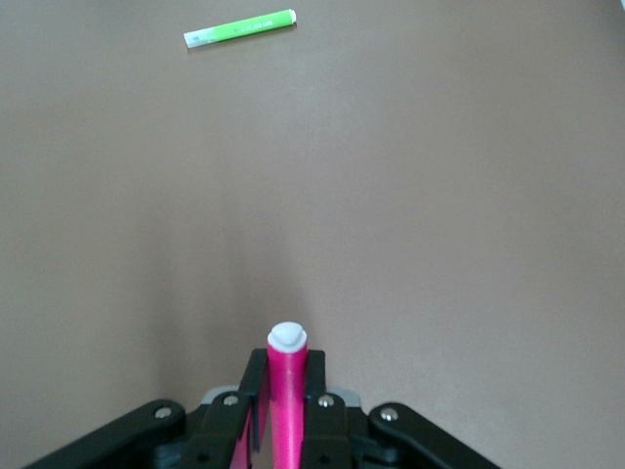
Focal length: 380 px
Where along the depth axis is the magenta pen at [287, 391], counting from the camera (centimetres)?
14.4 centimetres

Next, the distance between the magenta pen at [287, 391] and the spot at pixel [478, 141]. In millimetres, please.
337 millimetres

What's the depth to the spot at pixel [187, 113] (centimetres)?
40.8 centimetres

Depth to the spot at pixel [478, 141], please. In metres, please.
0.385 metres

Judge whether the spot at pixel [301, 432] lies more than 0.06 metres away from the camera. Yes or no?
Yes

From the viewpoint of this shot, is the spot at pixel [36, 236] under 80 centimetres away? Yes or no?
Yes

